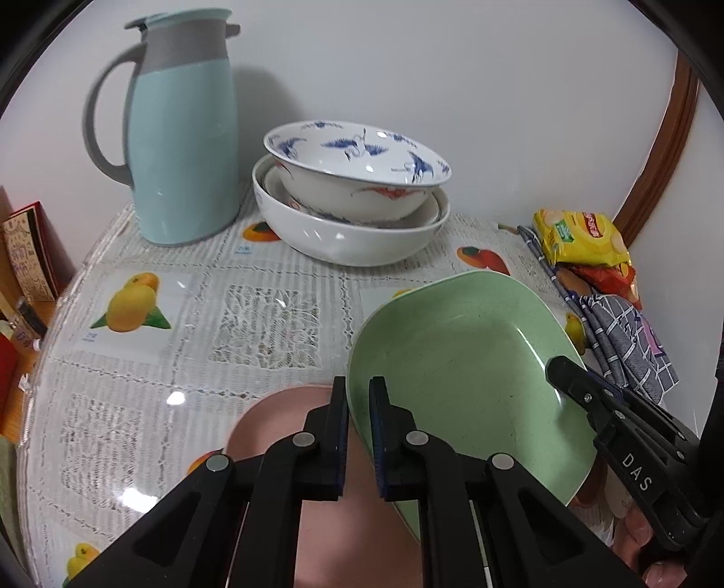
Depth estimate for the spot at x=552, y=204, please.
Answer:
40.8 cm.
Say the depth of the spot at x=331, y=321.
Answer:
21.6 cm.
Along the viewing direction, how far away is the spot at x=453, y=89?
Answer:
26.0 cm.
